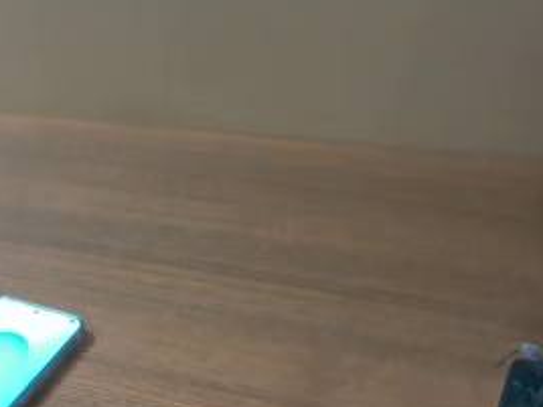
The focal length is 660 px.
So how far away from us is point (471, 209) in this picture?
53.8 cm

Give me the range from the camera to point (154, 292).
42.6 cm

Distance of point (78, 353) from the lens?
37.2 cm

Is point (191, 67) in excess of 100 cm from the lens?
nope

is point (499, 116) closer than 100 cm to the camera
yep

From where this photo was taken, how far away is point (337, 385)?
36.4 cm

